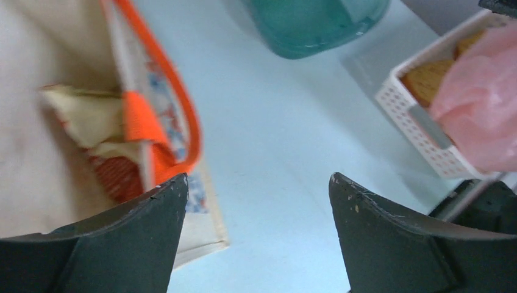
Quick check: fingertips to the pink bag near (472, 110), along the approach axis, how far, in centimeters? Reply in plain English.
The forward offset of the pink bag near (472, 110) from the gripper's fingertips along the tool axis is 18.1 cm.
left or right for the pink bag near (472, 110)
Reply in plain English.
To grasp the pink bag near (472, 110), the jaws have to slide right.
